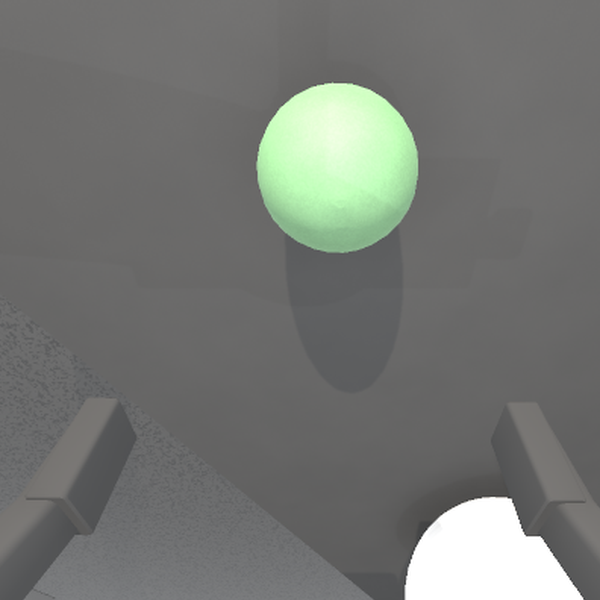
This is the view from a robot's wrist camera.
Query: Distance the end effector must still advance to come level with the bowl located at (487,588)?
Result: Looks like 0.06 m.
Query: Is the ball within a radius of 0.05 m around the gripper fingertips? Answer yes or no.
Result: no
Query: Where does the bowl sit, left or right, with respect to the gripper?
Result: I'd say right.
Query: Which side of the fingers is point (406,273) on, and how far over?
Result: Looks like 0.04 m to the right.
